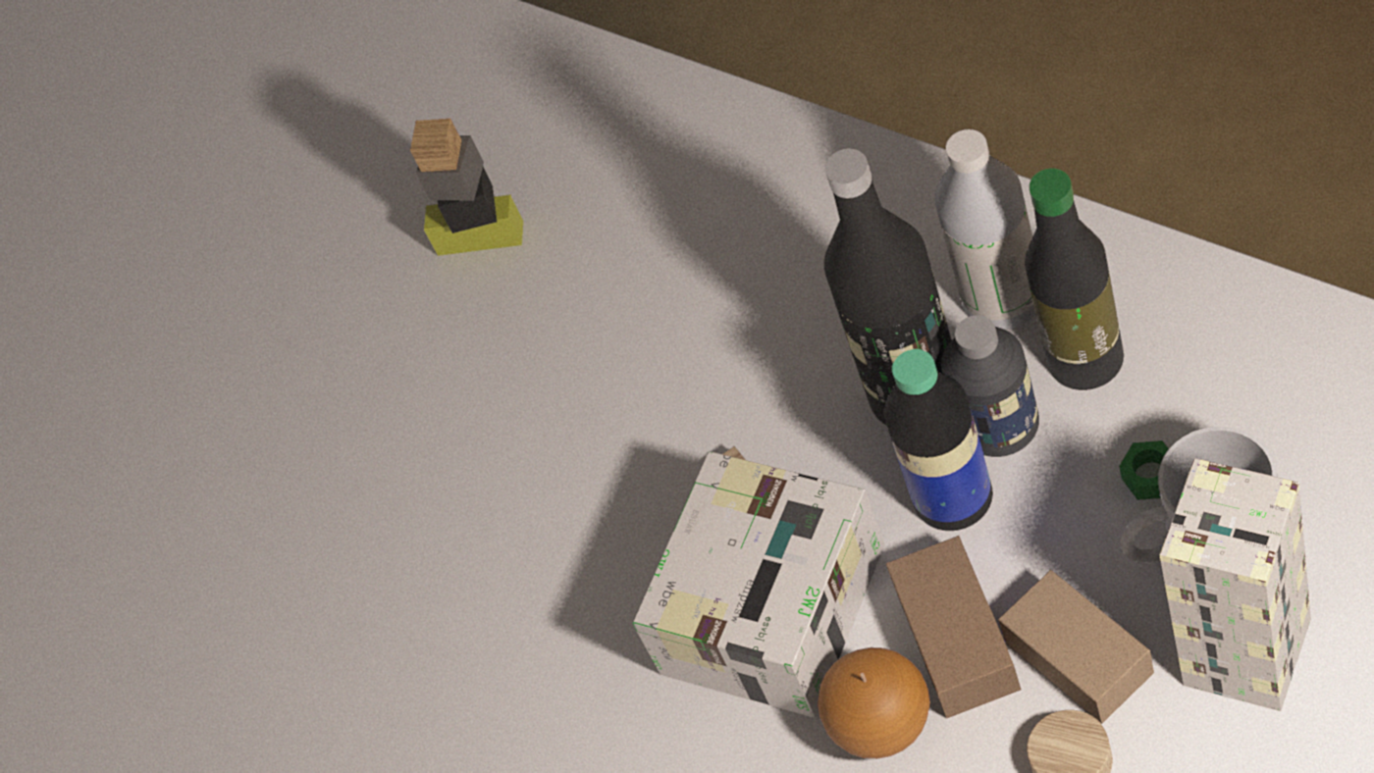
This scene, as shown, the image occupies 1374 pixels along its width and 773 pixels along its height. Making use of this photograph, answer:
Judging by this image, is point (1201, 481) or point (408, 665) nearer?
point (1201, 481)

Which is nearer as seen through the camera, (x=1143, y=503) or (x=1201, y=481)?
(x=1201, y=481)

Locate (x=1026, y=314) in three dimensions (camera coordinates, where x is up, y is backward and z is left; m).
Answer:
(0.057, -2.123, -0.267)

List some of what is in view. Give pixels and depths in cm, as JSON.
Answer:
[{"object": "bottle", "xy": [993, 385], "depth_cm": 199.5}]

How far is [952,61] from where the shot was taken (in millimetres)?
3347

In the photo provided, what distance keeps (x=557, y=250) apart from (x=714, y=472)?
13.34 inches

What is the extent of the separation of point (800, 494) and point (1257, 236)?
128.0 centimetres

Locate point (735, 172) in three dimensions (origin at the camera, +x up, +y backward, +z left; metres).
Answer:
(0.181, -2.278, -0.041)

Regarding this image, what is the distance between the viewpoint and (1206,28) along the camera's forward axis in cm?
328.2

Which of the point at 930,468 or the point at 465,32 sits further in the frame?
the point at 465,32

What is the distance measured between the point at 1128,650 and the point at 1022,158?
1.405 metres

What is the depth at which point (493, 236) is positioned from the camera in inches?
89.72

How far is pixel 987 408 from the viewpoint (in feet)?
6.604

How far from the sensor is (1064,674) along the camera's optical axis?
1923mm

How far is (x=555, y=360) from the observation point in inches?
87.34

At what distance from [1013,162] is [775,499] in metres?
1.338

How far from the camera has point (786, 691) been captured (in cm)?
196.7

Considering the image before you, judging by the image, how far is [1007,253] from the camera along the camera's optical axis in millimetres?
2050
